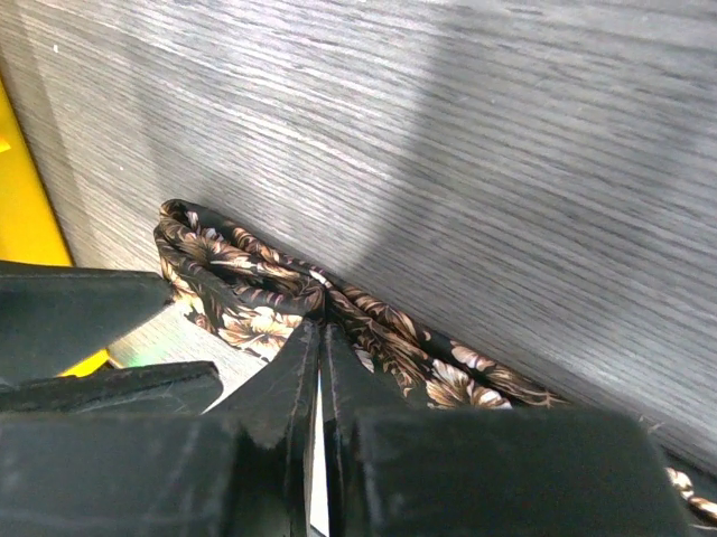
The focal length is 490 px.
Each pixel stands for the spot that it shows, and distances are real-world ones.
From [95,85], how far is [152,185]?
0.124ft

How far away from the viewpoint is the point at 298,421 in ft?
0.263

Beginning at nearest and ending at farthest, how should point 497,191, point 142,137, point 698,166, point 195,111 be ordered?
point 698,166
point 497,191
point 195,111
point 142,137

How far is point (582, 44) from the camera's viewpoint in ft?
0.252

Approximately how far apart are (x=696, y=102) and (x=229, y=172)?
0.371 ft

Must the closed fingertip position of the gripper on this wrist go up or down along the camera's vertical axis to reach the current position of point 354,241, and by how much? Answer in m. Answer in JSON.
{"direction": "up", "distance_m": 0.027}

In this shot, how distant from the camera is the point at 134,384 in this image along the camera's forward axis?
0.390 ft

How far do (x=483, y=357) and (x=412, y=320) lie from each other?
2.0 centimetres

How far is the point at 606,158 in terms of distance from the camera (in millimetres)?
83

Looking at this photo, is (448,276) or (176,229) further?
(176,229)

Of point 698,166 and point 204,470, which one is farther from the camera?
point 698,166

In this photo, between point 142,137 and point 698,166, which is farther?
point 142,137

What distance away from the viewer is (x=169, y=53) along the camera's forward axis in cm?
13.2

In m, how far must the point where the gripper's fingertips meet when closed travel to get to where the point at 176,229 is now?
0.059

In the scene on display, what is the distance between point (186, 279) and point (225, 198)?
0.029 m

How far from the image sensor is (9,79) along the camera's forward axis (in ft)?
0.649

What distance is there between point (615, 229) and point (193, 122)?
0.114m

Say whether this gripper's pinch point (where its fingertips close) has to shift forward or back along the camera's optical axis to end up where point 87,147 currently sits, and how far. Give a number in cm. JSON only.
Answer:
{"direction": "forward", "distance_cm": 4.0}

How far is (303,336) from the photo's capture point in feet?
0.422

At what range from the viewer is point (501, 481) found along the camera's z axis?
3.2 cm

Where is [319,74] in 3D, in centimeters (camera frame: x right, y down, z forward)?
(-0.9, -4.3, 10.7)

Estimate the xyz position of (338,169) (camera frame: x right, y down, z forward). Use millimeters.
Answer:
(-5, -24, 119)

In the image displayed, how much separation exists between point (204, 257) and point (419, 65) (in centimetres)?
9.3

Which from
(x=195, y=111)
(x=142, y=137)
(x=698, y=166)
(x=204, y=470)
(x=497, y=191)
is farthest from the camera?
(x=142, y=137)

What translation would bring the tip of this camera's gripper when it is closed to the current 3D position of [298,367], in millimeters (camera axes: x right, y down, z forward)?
(0, 2, -44)

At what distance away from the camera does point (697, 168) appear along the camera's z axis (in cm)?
7.7

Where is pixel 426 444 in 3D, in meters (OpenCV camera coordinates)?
(0.005, 0.012, 0.033)
